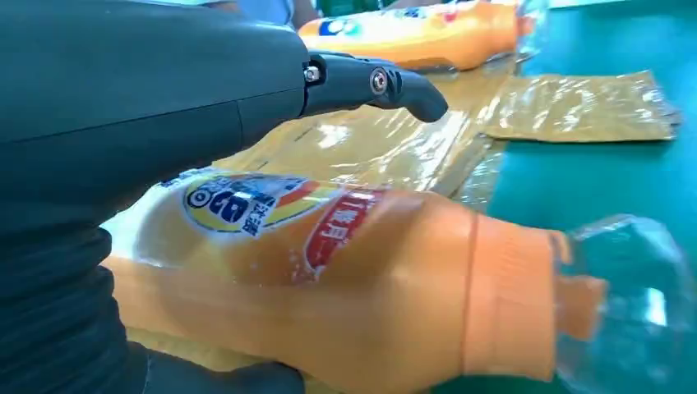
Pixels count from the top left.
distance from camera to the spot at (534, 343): 0.10m
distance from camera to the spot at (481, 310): 0.10m
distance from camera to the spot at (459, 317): 0.10m
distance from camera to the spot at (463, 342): 0.10m
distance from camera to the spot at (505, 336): 0.10m
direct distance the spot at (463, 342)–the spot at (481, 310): 0.01m
